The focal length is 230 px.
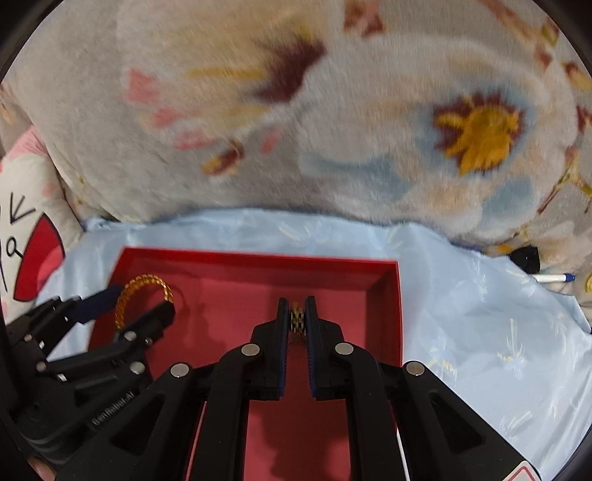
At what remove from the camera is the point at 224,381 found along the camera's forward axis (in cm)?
6.1

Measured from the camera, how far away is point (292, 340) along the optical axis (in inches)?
6.39

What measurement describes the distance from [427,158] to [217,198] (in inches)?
7.91

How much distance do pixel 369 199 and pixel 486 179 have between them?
102 mm

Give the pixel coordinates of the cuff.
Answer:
(143,283)

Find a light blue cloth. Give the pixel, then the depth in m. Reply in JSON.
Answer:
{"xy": [481, 315], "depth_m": 0.150}

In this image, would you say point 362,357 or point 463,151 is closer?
point 362,357

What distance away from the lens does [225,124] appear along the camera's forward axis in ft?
0.474

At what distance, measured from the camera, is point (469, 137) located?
100mm

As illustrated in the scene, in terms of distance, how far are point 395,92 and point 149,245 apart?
0.306 m

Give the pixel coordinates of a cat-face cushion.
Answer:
[22, 241]

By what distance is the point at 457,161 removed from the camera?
120mm

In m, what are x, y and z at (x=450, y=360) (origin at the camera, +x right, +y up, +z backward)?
(0.120, -0.087, -0.134)

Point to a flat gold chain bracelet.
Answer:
(297, 323)

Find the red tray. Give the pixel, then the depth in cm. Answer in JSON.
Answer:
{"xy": [259, 259], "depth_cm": 16.0}

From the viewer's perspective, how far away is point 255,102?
0.409 ft

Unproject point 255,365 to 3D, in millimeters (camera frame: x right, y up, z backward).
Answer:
(-15, -41, -73)

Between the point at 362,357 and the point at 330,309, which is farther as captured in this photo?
the point at 330,309

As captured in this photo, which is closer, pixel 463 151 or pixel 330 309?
pixel 463 151

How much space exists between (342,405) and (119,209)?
15.60 inches

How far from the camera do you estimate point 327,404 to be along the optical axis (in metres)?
0.136

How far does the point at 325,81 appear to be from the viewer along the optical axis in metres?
0.103

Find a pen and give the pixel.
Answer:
(553, 278)
